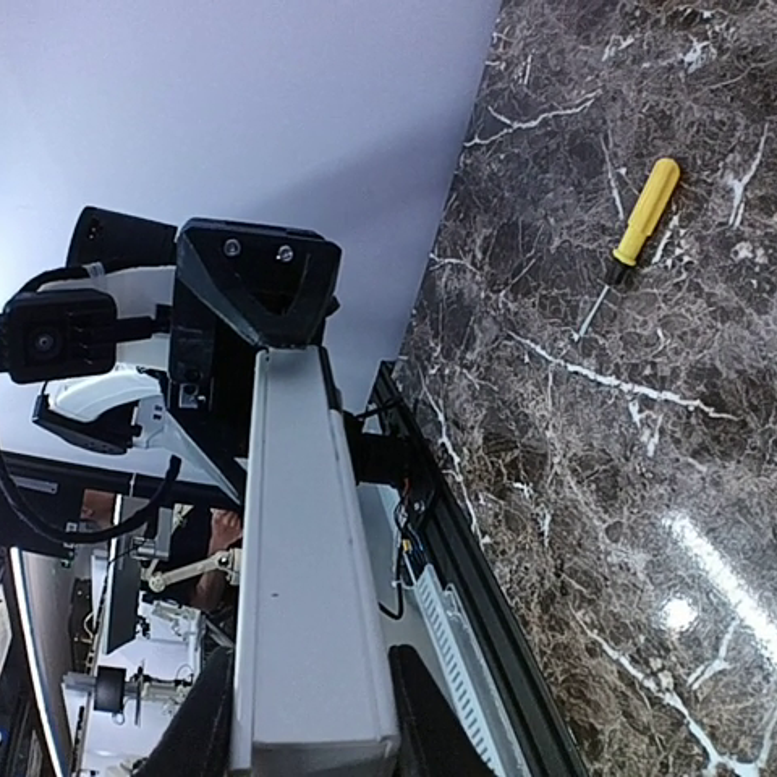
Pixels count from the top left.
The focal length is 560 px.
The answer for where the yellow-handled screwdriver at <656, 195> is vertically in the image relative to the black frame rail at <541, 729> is up.
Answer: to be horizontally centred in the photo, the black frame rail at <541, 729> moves left.
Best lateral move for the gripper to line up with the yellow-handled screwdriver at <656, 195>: right.
